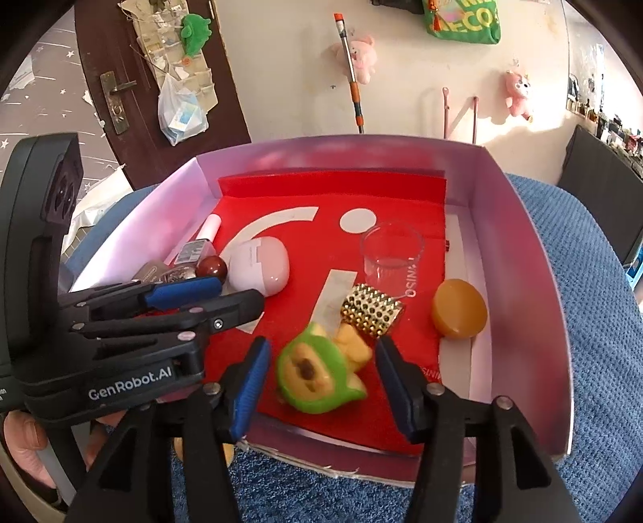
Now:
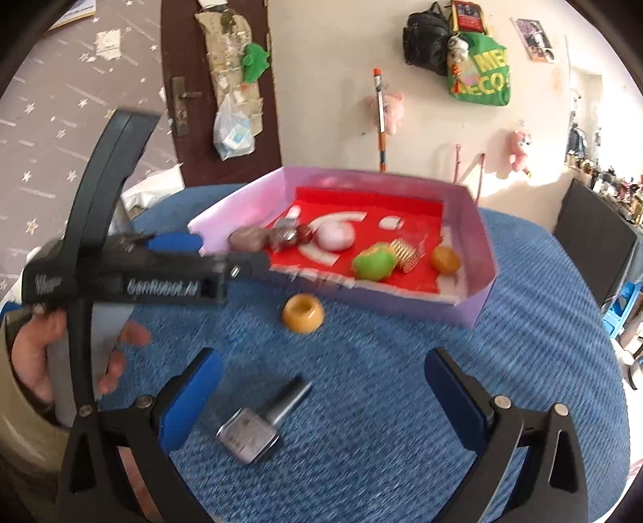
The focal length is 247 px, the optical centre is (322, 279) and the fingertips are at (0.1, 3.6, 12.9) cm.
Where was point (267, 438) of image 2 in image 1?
out of view
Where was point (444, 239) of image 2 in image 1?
[450, 243]
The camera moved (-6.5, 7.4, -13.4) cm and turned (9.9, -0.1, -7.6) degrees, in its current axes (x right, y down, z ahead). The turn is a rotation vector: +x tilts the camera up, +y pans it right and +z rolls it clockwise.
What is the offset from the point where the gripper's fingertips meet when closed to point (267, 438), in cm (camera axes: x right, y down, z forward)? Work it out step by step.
In image 1: out of view, so can't triangulate
Depth ~ 12.9 cm
Right of the camera ~ -3.5 cm
Down from the camera ~ 10.0 cm
Offset = (right, down, depth) - fingertips = (-3.5, 10.0, 12.9) - (0.1, 3.6, 12.9) = (-3.6, 6.4, 0.0) cm
If I closed now, would that point be between the fingertips? no
